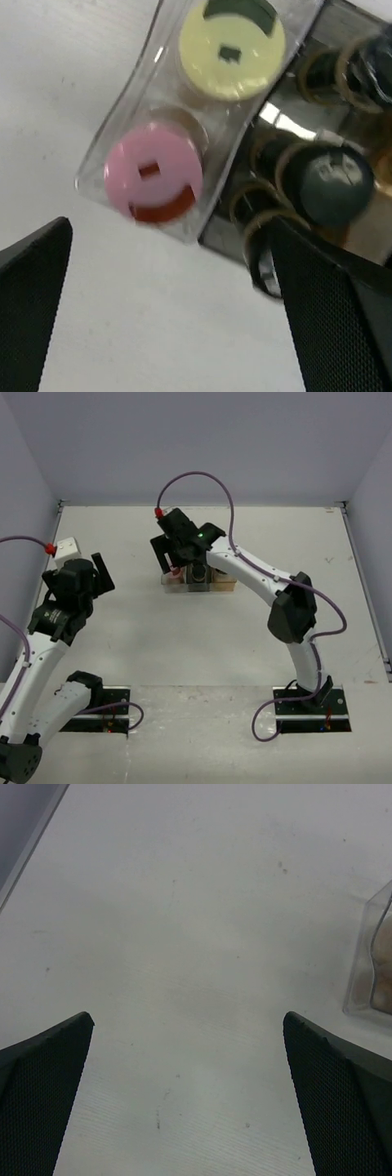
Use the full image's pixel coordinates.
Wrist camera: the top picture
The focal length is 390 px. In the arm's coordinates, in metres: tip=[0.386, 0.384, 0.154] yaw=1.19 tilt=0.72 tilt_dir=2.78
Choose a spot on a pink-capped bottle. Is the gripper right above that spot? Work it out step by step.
Pink-capped bottle: at (154, 173)
Where the gripper would land: (172, 197)
Gap right in the picture ≈ -0.009 m
Gap up in the picture ≈ 0.012 m
Picture right, in the arm's axes = (cos(yaw), sin(yaw)) = (cos(1.19), sin(1.19)) = (0.372, 0.928)
Picture up, in the arm's axes = (-sin(yaw), cos(yaw)) = (-0.928, 0.372)
Move = gap right × picture right + gap up × picture up = -0.009 × (0.372, 0.928) + 0.012 × (-0.928, 0.372) = (-0.014, -0.004) m
New position = tip + move = (0.386, 0.384) + (-0.014, -0.004) = (0.372, 0.380) m
Distance to move = √((-0.014)² + (-0.004)²) = 0.015 m
Lined up (within 0.02 m)? 0.015 < 0.02, so yes
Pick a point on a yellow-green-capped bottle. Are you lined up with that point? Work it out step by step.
Yellow-green-capped bottle: at (232, 45)
Where the gripper would land: (172, 197)
Gap right in the picture ≈ 0.025 m
Gap up in the picture ≈ 0.068 m
Picture right, in the arm's axes = (cos(yaw), sin(yaw)) = (cos(1.19), sin(1.19)) = (0.372, 0.928)
Picture up, in the arm's axes = (-sin(yaw), cos(yaw)) = (-0.928, 0.372)
Move = gap right × picture right + gap up × picture up = 0.025 × (0.372, 0.928) + 0.068 × (-0.928, 0.372) = (-0.054, 0.048) m
New position = tip + move = (0.386, 0.384) + (-0.054, 0.048) = (0.332, 0.432) m
Distance to move = √((-0.054)² + 0.048²) = 0.072 m
Lined up (within 0.02 m)? 0.072 ≥ 0.02, so no
